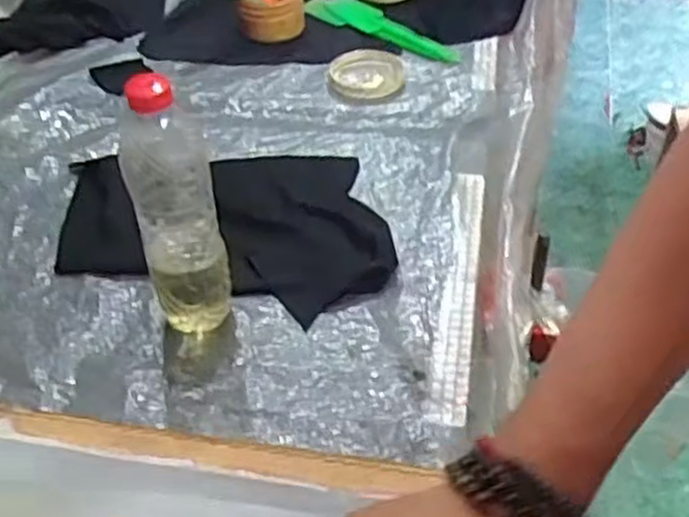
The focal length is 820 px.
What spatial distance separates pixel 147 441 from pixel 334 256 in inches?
11.05

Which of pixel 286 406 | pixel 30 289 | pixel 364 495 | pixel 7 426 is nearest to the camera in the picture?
pixel 364 495

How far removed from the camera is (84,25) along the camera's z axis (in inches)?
44.13

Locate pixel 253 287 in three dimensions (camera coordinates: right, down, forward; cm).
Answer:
(-8.2, 2.7, 73.7)

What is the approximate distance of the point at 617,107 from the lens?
8.601 ft

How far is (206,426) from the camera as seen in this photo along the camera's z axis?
627 millimetres

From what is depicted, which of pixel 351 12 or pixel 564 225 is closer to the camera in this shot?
pixel 351 12

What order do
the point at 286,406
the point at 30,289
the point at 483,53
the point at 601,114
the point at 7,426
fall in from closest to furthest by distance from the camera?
the point at 7,426, the point at 286,406, the point at 30,289, the point at 483,53, the point at 601,114

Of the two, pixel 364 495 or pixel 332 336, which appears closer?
pixel 364 495

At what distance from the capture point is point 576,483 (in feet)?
1.24

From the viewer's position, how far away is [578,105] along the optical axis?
2.58 m

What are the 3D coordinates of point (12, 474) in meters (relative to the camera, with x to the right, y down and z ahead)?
(-0.215, 0.140, 0.528)

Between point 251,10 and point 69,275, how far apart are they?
48.8cm

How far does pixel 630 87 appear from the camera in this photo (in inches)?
106.97

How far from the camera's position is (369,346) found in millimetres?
684

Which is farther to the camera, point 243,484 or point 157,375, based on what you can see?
point 157,375

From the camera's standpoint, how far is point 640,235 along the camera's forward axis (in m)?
0.40

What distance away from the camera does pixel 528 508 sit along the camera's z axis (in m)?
0.38

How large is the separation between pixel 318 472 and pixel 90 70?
73.3 centimetres

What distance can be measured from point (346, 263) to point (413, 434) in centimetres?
19.4

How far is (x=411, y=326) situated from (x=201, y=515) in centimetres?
27.2

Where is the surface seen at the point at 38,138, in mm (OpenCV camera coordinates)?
(-353, -138, 938)

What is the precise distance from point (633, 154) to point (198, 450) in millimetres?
2052
